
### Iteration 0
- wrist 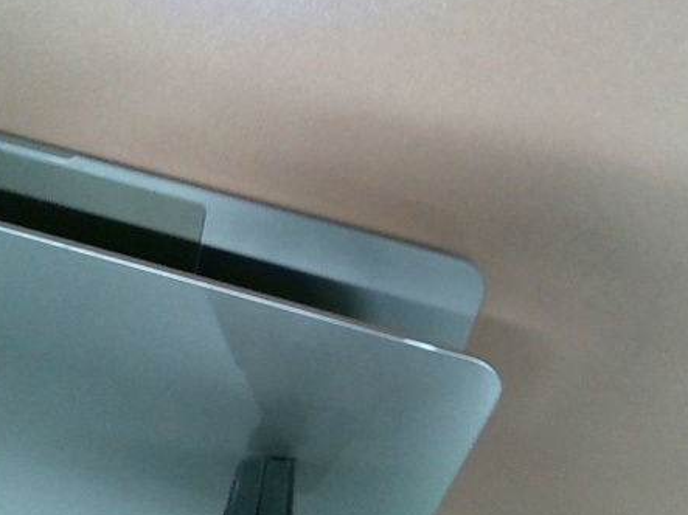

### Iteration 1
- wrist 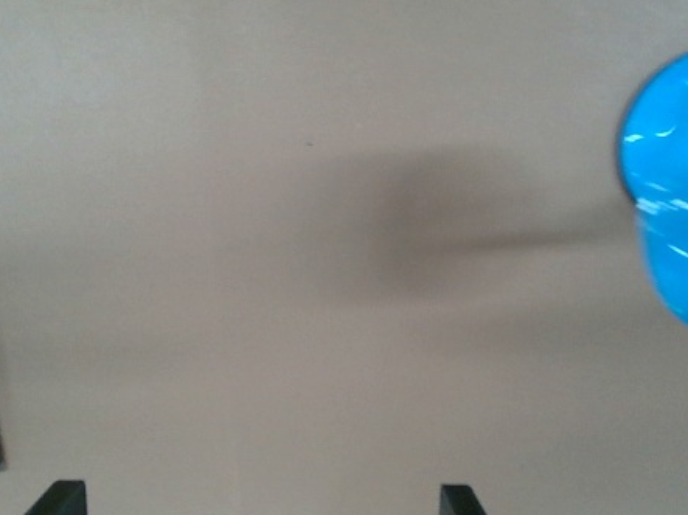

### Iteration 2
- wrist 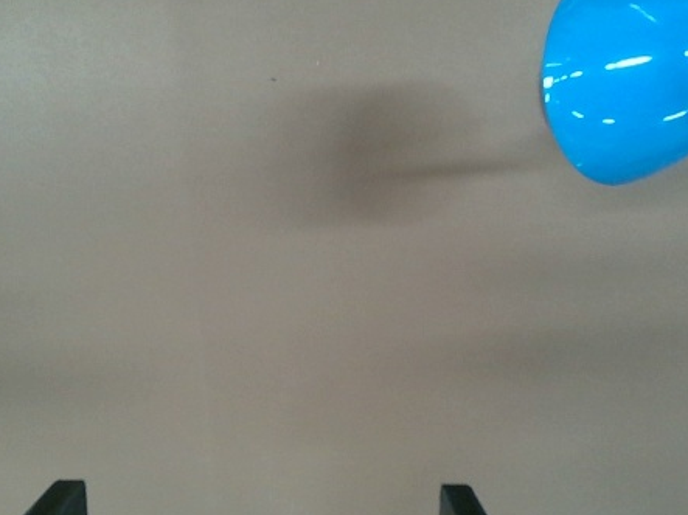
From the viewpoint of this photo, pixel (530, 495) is 25.2 inches away.
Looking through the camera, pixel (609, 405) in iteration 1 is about 21.1 inches away.
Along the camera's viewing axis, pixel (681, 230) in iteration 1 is 10.4 inches out.
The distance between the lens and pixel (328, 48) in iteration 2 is 21.2 inches.
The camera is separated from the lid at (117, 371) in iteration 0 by 5.9 inches.
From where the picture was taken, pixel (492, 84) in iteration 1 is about 18.7 inches away.
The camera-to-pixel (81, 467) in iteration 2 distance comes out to 24.0 inches.
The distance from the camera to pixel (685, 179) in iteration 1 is 10.1 inches.
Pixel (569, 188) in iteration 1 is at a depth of 19.4 inches.
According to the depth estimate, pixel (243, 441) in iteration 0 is 6.1 inches from the camera.
